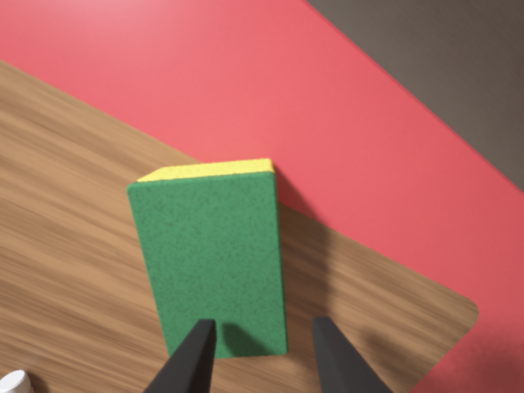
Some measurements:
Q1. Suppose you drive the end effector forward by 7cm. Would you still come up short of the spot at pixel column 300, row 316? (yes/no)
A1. No.

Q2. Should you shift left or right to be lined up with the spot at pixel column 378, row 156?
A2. Right.

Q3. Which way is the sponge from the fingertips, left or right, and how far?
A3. 2.0cm to the left.

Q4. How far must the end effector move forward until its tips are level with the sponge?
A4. 0.7cm.

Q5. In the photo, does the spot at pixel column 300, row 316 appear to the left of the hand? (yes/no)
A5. No.

